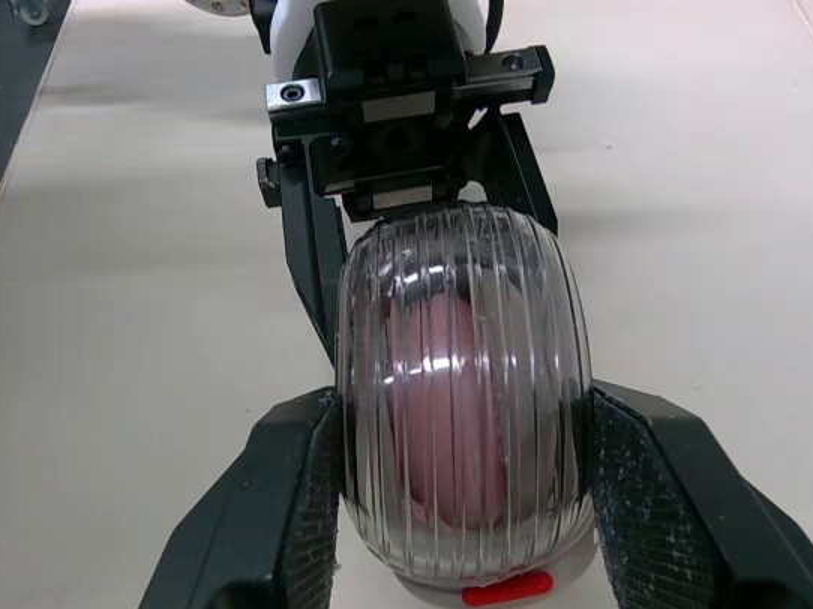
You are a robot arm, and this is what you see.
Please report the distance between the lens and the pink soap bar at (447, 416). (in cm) 8.9 cm
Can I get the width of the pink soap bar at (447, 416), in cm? 1.6 cm
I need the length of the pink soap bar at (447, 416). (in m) 0.036 m
